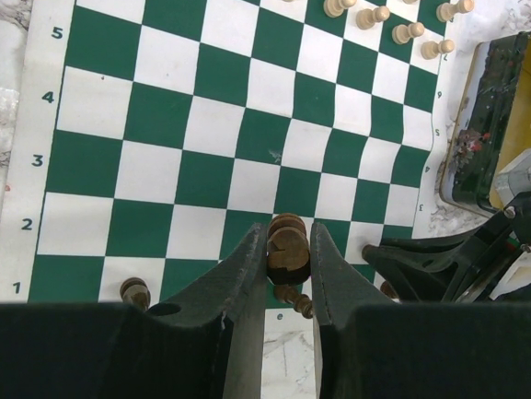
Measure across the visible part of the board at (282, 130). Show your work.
Actual size ≈ 33.4 cm
Endpoints: (16, 126), (443, 133)
Size in pixels = √((443 - 16)² + (133 - 126)²) = 427 px
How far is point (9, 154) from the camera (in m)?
0.219
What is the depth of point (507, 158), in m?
0.438
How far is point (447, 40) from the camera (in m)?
0.347
